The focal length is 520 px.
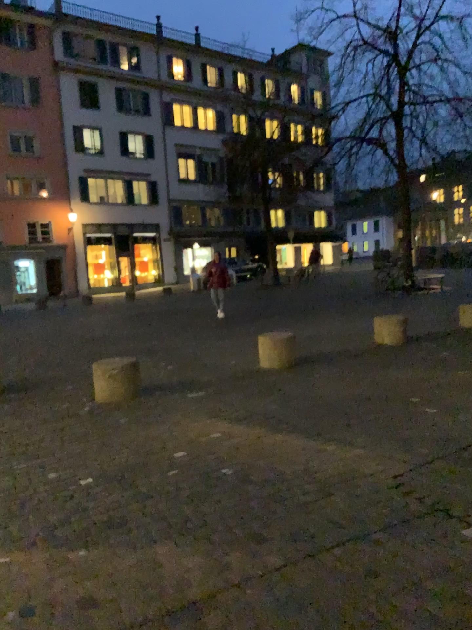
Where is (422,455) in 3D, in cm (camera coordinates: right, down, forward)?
(126, 99, 351)

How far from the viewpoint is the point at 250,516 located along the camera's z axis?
274 cm

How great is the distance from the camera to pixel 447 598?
1975 millimetres

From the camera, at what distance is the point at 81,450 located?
3.99 metres

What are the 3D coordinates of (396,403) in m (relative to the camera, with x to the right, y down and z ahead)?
(1.47, 0.87, 4.78)

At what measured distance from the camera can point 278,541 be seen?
2.47m

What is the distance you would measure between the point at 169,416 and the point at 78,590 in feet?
8.38

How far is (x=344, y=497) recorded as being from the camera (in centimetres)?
294

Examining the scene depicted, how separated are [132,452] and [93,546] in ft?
4.20

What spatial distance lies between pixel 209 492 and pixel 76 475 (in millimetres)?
1003

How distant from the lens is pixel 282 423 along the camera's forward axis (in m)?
4.39

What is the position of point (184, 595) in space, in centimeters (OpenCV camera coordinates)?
(-20, 115, 210)

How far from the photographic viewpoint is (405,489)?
300 centimetres

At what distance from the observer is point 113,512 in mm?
2904

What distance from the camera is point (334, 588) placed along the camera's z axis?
6.84 feet
